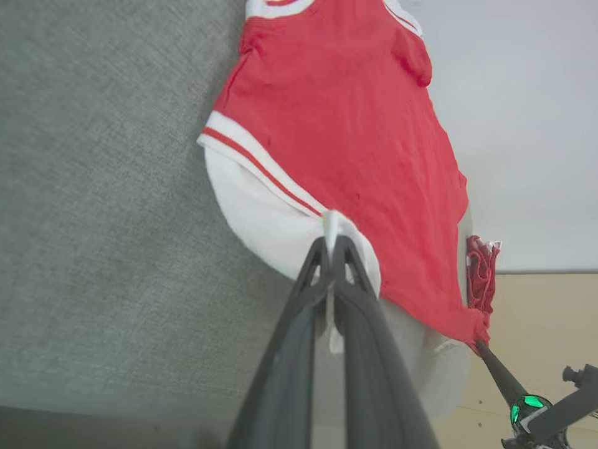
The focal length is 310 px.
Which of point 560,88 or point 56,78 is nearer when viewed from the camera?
point 56,78

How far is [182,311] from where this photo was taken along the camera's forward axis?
0.157 m

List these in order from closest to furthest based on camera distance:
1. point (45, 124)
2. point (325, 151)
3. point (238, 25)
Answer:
point (45, 124), point (238, 25), point (325, 151)

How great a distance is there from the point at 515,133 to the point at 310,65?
28.73 inches

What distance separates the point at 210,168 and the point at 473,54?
64.4 cm

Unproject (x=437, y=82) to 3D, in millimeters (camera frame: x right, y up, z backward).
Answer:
(302, 311, -640)

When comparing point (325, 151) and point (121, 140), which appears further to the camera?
point (325, 151)

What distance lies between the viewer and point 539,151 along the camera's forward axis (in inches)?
28.78

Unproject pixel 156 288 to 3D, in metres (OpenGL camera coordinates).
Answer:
(-0.068, -0.031, -0.149)

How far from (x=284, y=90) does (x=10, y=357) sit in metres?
0.189

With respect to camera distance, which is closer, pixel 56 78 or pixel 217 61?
pixel 56 78

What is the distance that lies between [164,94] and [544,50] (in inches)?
27.86

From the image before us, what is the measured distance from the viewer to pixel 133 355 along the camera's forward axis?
14.3 cm

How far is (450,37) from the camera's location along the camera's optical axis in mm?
559

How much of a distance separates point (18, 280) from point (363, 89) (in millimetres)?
258

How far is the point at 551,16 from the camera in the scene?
482 mm

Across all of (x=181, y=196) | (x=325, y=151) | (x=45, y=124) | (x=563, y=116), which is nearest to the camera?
(x=45, y=124)

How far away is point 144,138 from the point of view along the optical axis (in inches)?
5.73

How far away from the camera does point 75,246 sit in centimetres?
12.7

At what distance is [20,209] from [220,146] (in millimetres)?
86

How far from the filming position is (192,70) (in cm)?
16.3

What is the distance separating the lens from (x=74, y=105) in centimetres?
12.7

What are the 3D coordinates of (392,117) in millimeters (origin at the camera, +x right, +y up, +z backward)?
(94, 107, -299)
